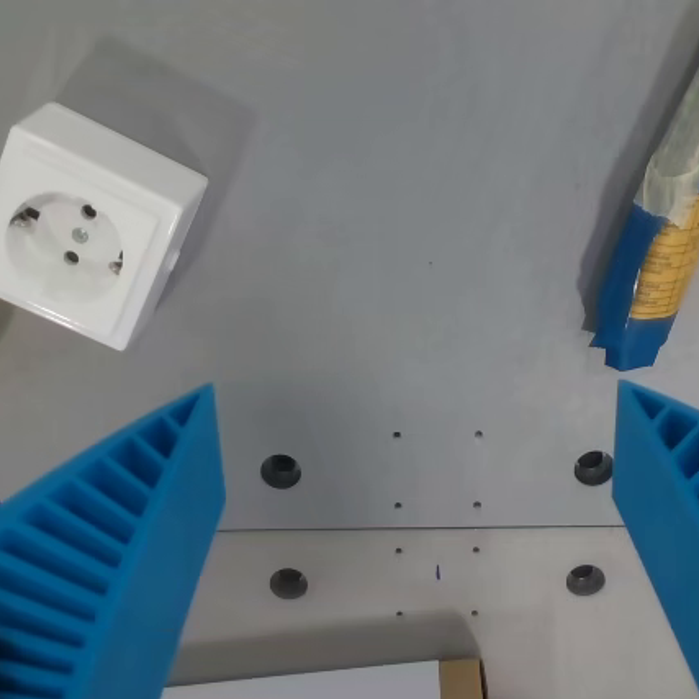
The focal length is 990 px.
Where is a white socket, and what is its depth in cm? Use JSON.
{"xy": [87, 216], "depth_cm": 36.0}
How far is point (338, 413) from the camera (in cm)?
43.3
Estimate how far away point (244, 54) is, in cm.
36.7
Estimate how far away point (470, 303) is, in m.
0.41
